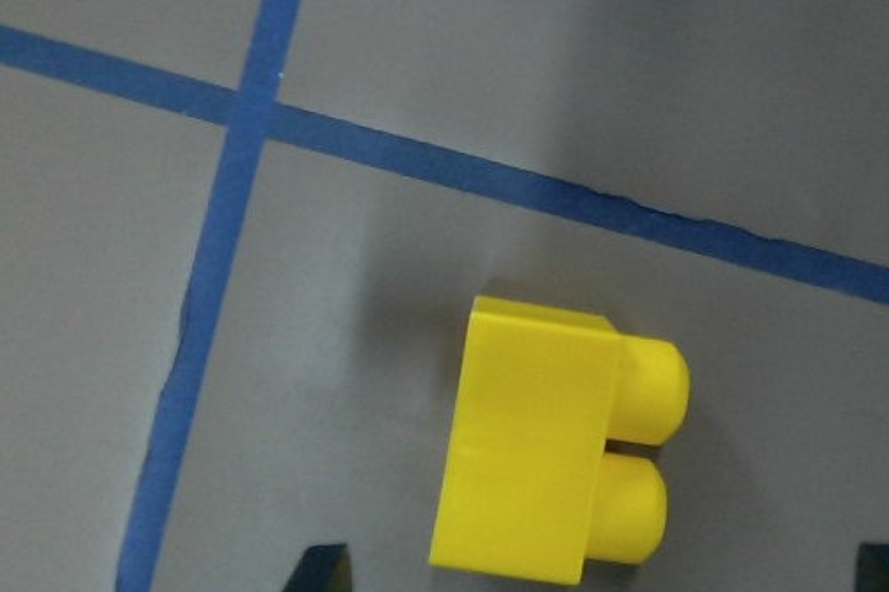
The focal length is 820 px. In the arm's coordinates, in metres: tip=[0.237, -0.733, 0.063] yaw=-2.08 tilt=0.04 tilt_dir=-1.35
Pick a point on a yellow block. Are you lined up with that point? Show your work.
Yellow block: pixel (534, 502)
Where the gripper would land: (597, 510)
Error right in the image: about -0.014 m
Error up in the image: about 0.002 m
Image right, in the arm's axes = (cos(yaw), sin(yaw)) = (cos(-2.08), sin(-2.08)) = (-0.487, -0.873)
Image up, in the arm's axes = (-sin(yaw), cos(yaw)) = (0.873, -0.487)
Move = error right * image right + error up * image up = -0.014 * (-0.487, -0.873) + 0.002 * (0.873, -0.487) = (0.009, 0.011) m
Goal = tip + move = (0.237, -0.733) + (0.009, 0.011) = (0.246, -0.722) m
Distance to move = sqrt(0.009^2 + 0.011^2) = 0.014 m
Lined up (within 0.02 m)? 0.014 < 0.02, so yes
